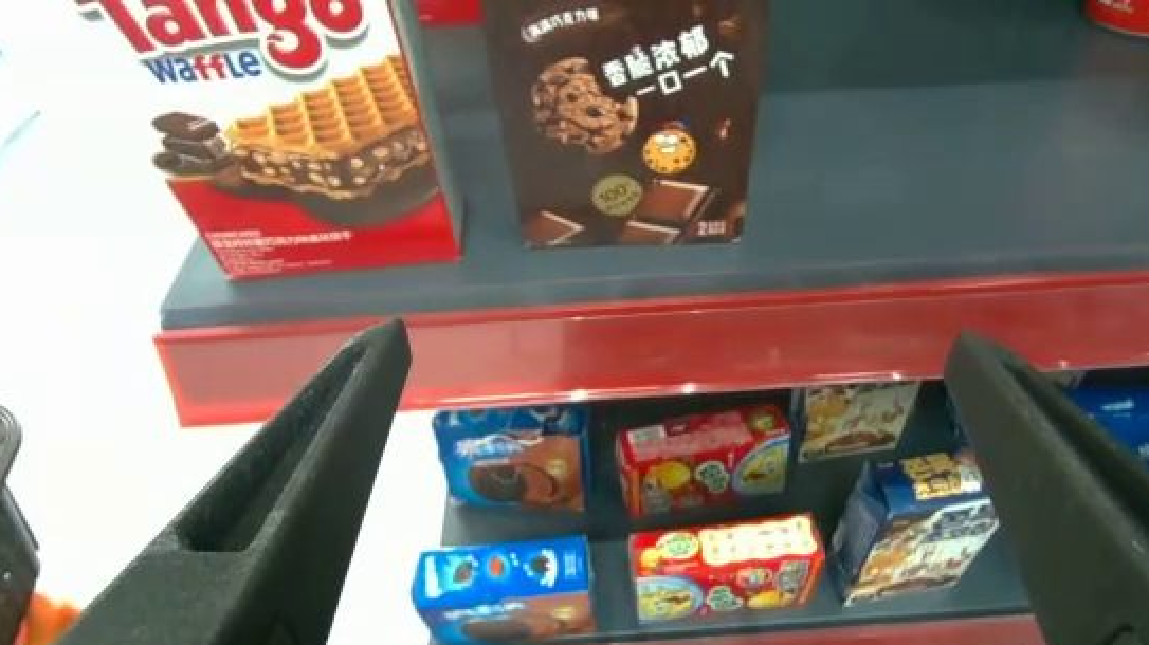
I'd like the distance from the camera to the dark blue cracker box at pixel x=498, y=593.
Answer:
48 centimetres
What is the depth value of the brown cookie box at pixel x=629, y=75?
Answer:
20 centimetres
Need depth of the wafer box at pixel x=295, y=138 from the camera.
Answer:
22 centimetres
